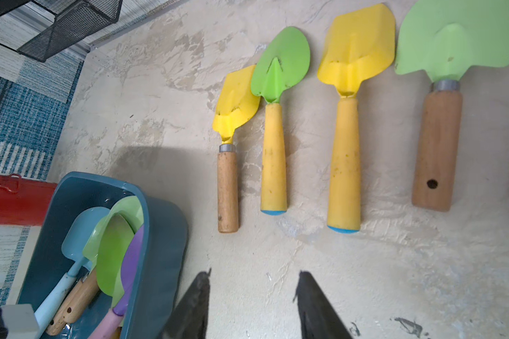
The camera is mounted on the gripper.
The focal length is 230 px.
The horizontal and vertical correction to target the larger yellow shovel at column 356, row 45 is 9.0 cm to the right and 7.8 cm up.
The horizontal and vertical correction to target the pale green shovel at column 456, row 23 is 15.6 cm to the right and 9.4 cm up.
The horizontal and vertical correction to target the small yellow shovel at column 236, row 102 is 2.3 cm to the left and 2.1 cm up.
